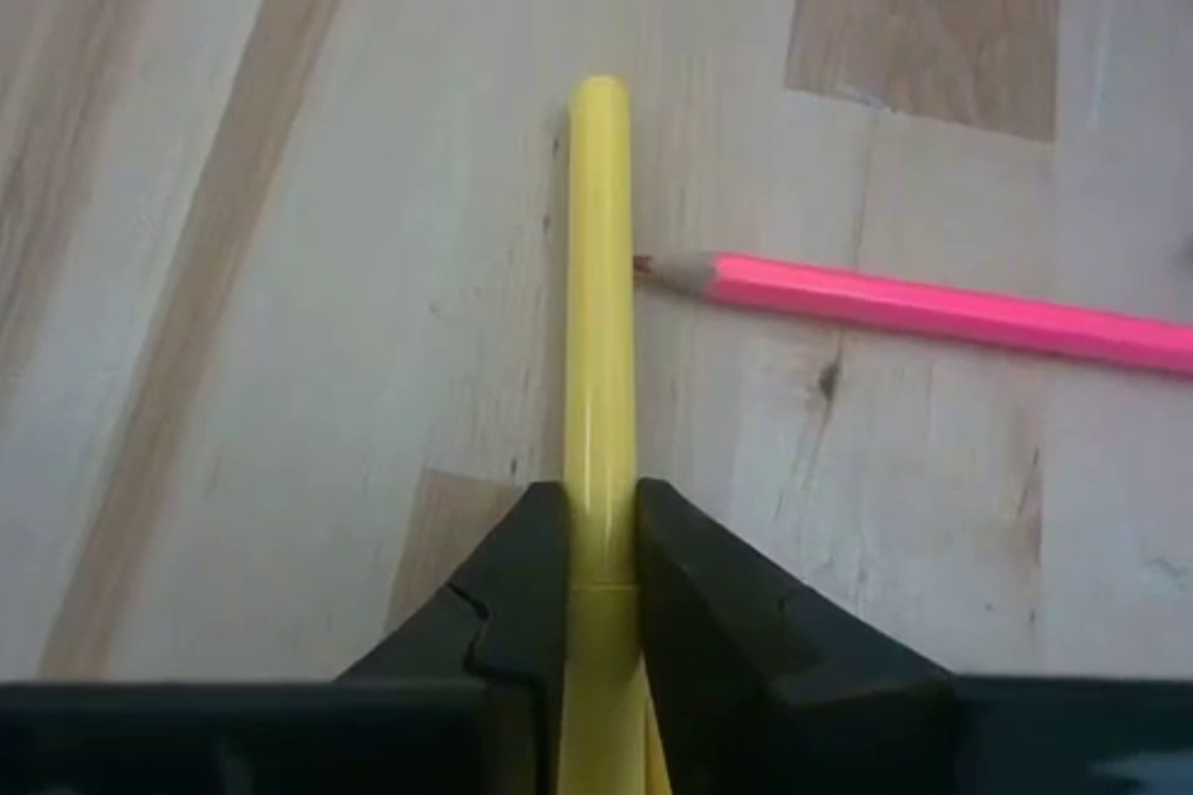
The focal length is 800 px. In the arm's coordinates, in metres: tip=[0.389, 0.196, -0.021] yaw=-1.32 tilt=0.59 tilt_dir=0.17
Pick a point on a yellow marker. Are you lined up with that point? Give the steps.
Yellow marker: pixel (600, 304)
Spot straight below the gripper: (591, 515)
Offset right in the picture: about -0.001 m
Offset up in the picture: about 0.025 m
Picture right, in the arm's axes = (cos(yaw), sin(yaw)) = (cos(-1.32), sin(-1.32)) = (0.248, -0.969)
Picture up, in the arm's axes = (-sin(yaw), cos(yaw)) = (0.969, 0.248)
Move = offset right * picture right + offset up * picture up = -0.001 * (0.248, -0.969) + 0.025 * (0.969, 0.248) = (0.024, 0.007) m
Target = tip + move = (0.389, 0.196) + (0.024, 0.007) = (0.413, 0.203) m
Distance to move = sqrt(0.024^2 + 0.007^2) = 0.025 m
Lined up (within 0.02 m)? 0.025 >= 0.02, so no
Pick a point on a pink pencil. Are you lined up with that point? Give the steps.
Pink pencil: pixel (979, 319)
Spot straight below the gripper: (591, 515)
Offset right in the picture: about 0.052 m
Offset up in the picture: about 0.026 m
Picture right, in the arm's axes = (cos(yaw), sin(yaw)) = (cos(-1.32), sin(-1.32)) = (0.248, -0.969)
Picture up, in the arm's axes = (-sin(yaw), cos(yaw)) = (0.969, 0.248)
Move = offset right * picture right + offset up * picture up = 0.052 * (0.248, -0.969) + 0.026 * (0.969, 0.248) = (0.038, -0.044) m
Target = tip + move = (0.389, 0.196) + (0.038, -0.044) = (0.427, 0.152) m
Distance to move = sqrt(0.038^2 + (-0.044)^2) = 0.058 m
Lined up (within 0.02 m)? 0.058 >= 0.02, so no
